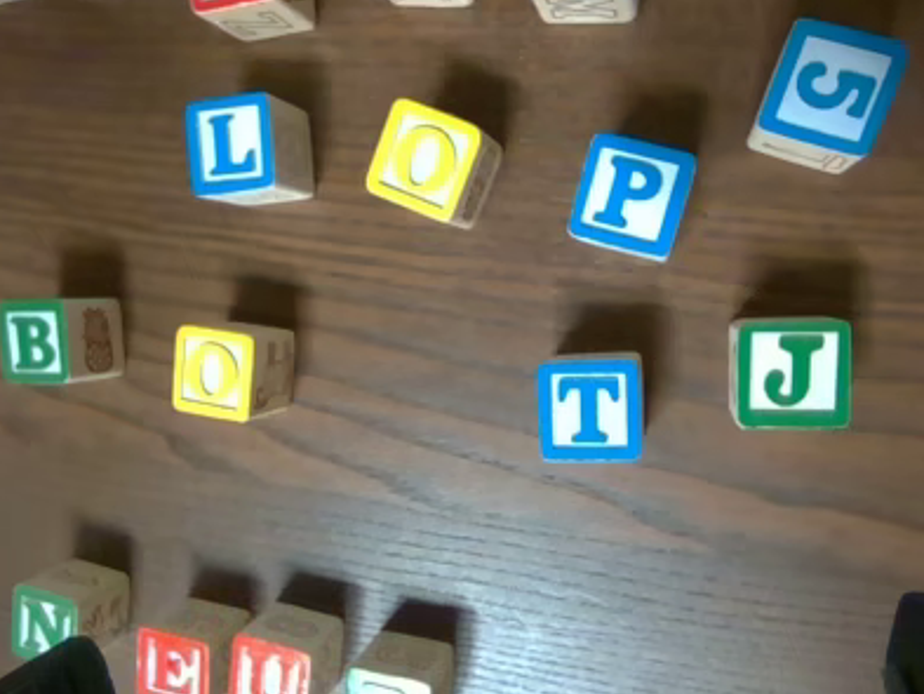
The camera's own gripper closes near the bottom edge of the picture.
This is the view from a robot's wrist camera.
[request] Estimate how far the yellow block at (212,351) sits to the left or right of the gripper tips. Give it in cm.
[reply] 8.9 cm to the left, more or less.
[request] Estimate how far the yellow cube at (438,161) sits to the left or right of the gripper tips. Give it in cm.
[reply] 1.2 cm to the left, more or less.
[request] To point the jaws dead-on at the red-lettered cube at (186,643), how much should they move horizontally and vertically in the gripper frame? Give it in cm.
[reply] Aligning the claw with the red-lettered cube at (186,643) in the gripper frame takes 10.6 cm to the left and 12.3 cm down.
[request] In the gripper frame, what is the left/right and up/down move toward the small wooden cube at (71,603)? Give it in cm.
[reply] Go 15.4 cm to the left and 11.8 cm down.
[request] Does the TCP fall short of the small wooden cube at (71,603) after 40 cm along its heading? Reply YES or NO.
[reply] NO
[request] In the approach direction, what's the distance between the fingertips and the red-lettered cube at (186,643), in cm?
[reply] Approx. 14.3 cm.
